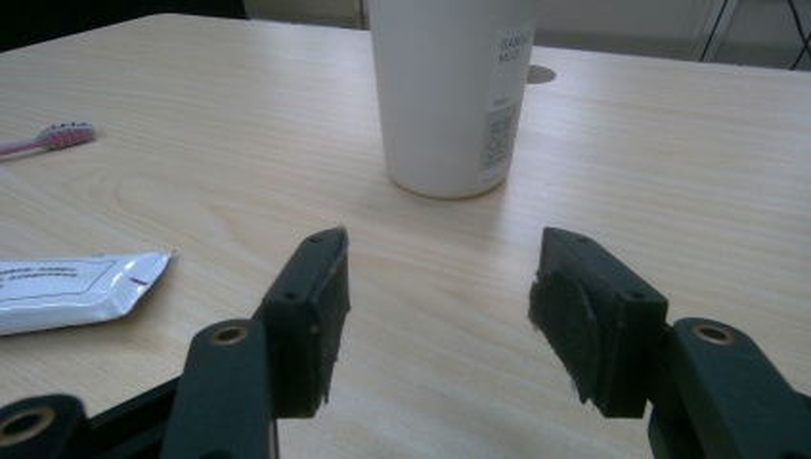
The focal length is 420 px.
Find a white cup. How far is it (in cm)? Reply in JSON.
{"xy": [452, 44], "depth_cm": 16.2}
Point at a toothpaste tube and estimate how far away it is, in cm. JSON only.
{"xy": [60, 291], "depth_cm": 15.0}
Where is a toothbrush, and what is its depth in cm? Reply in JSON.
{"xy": [69, 134], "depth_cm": 27.3}
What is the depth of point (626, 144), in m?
0.254
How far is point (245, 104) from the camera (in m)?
0.320
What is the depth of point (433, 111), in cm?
18.2
